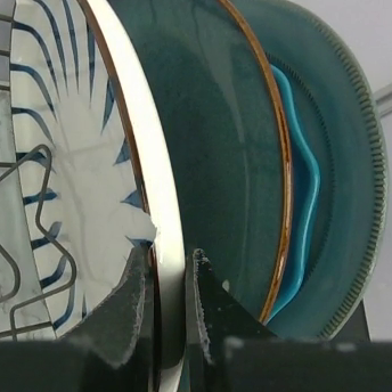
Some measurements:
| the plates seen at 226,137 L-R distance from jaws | Right: 0.8 inches |
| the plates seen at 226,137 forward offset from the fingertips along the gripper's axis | 2.0 inches |
